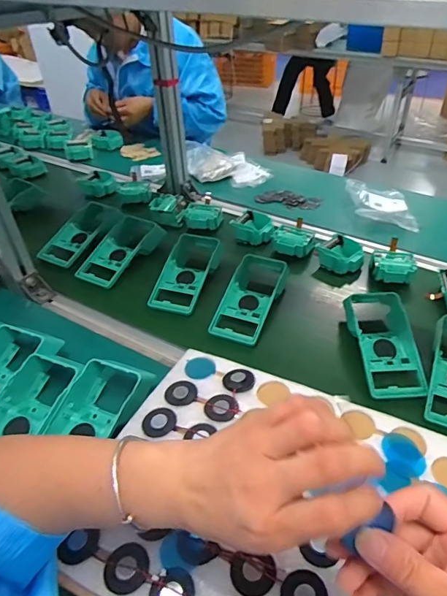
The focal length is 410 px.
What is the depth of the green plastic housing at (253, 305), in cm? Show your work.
Endpoints: (270, 257), (228, 340)
Real span ≈ 15.8 cm
Apparent span = √((270 − 228)² + (340 − 257)²) = 93 px
Depth = focal length × real span / apparent span = 410 × 15.8 / 93 = 69.7 cm
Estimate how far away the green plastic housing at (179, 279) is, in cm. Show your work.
Endpoints: (205, 236), (166, 312)
Real span ≈ 15.8 cm
Apparent span = √((205 − 166)² + (312 − 236)²) = 85 px
Depth = focal length × real span / apparent span = 410 × 15.8 / 85 = 76.2 cm
